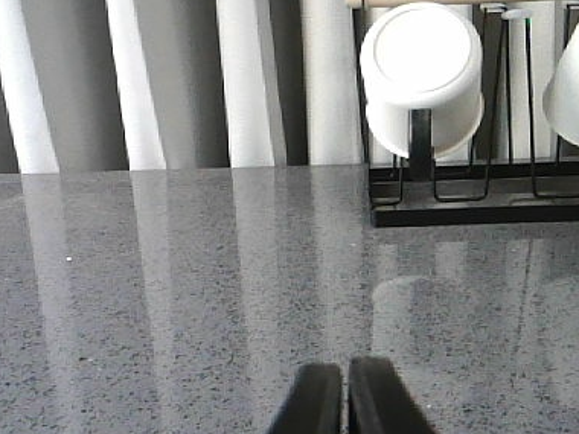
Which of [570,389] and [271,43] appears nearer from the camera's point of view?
[570,389]

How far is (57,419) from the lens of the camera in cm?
37.3

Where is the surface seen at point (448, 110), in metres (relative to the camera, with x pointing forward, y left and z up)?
(0.525, -0.113, 0.076)

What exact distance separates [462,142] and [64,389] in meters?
0.342

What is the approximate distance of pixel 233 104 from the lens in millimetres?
778

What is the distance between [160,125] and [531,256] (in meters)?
0.425

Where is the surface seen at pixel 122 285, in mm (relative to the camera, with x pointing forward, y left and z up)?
(521, 112, -47)

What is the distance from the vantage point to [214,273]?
0.528m

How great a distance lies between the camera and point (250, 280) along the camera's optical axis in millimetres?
512

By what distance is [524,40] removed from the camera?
2.250 ft

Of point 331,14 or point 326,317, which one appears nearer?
point 326,317

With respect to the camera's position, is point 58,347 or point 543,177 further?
point 543,177

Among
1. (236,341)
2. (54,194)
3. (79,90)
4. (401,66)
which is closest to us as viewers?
(236,341)

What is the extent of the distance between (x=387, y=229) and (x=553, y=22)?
0.269 meters

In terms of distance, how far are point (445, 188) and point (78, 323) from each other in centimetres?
33.3

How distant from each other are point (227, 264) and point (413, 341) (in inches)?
6.93

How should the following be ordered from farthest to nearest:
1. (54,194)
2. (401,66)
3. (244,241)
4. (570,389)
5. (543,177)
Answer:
(54,194) > (543,177) > (244,241) > (401,66) > (570,389)

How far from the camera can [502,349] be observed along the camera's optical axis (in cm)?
39.4

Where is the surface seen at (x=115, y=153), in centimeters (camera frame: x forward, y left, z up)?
(84.1, 18.9, 7.0)

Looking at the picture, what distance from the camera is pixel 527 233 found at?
550 millimetres

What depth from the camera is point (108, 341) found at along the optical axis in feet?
1.462

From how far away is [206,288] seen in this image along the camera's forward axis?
50.4 cm

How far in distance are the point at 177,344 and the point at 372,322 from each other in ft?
0.370
